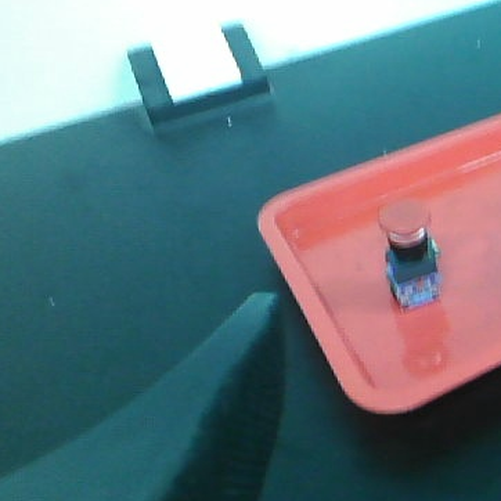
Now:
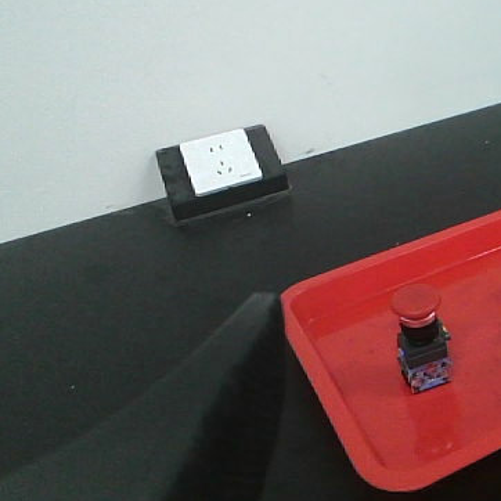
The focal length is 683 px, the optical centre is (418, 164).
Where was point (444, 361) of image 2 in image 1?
[433, 276]
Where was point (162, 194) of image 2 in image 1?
[137, 96]
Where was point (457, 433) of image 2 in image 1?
[447, 350]
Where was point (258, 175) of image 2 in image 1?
[237, 77]
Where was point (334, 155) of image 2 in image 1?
[317, 56]
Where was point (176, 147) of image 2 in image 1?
[148, 47]
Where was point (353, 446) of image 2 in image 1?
[341, 366]
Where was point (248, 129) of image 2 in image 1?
[225, 28]
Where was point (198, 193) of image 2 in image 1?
[175, 96]
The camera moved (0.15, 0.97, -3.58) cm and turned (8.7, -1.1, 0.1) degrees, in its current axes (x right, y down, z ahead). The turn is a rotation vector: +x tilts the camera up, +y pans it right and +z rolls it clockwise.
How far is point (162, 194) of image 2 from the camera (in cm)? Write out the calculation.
Same point in image 1: (137, 96)
Lens distortion: small
Corrected for the turn = (137, 96) rotated by (-8.7, 1.1, -0.1) degrees = (153, 201)
Parallax in x = 153 - 162 = -9 px, too small to triangulate
Depth by eye ≈ 93.0 cm
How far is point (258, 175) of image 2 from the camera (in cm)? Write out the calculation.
Same point in image 1: (237, 77)
Lens distortion: small
Corrected for the turn = (237, 77) rotated by (-8.7, 1.1, -0.1) degrees = (252, 182)
Parallax in y = 182 - 175 = 7 px, too small to triangulate
Depth by eye ≈ 88.8 cm
